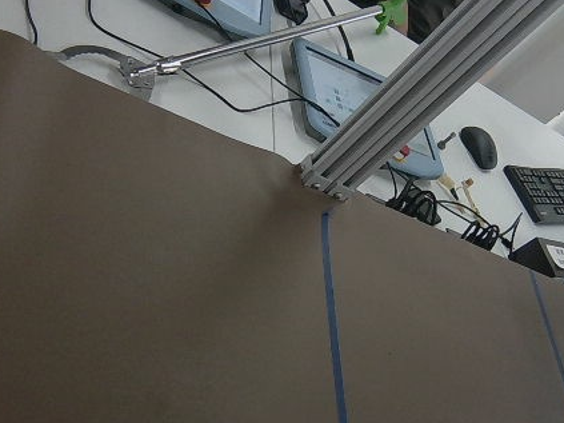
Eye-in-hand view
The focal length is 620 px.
[request] What depth would a depth sensor at the camera report for the surface at (368, 72)?
[reply] 1126 mm
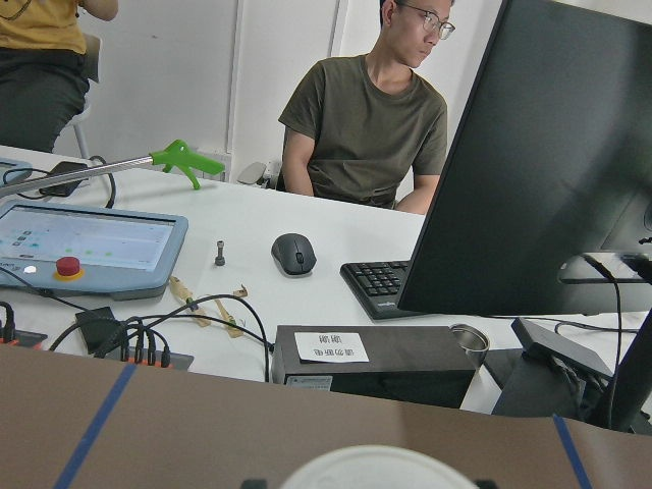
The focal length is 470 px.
[request] What depth would a depth sensor at the camera report for the surface at (24, 306)?
[reply] 612 mm
